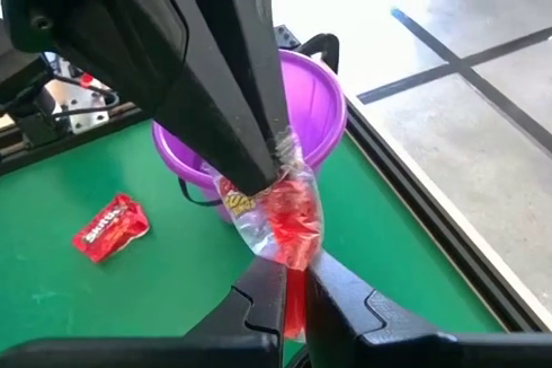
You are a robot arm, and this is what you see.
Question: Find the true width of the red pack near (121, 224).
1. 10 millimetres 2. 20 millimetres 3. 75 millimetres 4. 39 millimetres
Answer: 3.

